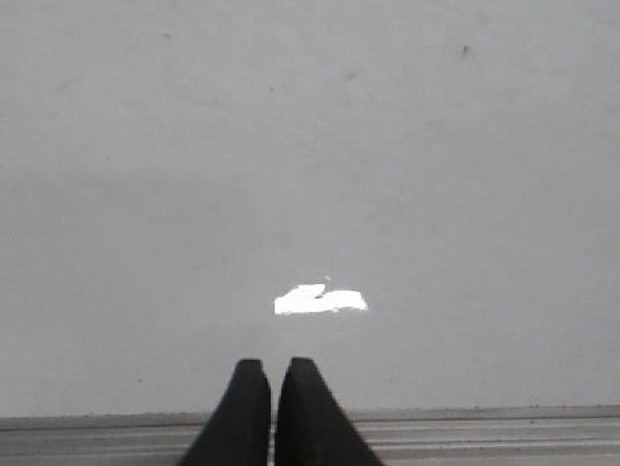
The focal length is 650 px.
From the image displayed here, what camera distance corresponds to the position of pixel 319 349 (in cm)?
16.2

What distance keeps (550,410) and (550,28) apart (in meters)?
0.10

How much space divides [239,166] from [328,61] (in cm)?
3.5

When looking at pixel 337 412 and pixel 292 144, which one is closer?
pixel 337 412

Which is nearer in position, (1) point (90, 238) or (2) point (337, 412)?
(2) point (337, 412)

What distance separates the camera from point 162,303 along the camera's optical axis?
0.519 ft

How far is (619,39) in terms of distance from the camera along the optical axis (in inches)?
7.21

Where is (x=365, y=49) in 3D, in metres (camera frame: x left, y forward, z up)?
(-0.014, 0.168, 0.047)

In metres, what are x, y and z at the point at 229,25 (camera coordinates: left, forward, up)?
(0.021, 0.164, 0.052)

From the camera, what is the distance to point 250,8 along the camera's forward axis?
0.544 ft

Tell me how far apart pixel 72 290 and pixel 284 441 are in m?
0.08

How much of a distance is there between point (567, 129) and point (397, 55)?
0.161 feet

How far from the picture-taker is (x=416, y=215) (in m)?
0.17

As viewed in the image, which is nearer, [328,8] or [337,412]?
[337,412]

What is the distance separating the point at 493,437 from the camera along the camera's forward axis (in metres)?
0.16

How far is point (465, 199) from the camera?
6.56 inches

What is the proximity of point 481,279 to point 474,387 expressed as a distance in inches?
1.03

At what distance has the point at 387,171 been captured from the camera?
16.5cm

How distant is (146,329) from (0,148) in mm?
57

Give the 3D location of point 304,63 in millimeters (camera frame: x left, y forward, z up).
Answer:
(1, 165, 43)

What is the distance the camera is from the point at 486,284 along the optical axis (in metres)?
0.17
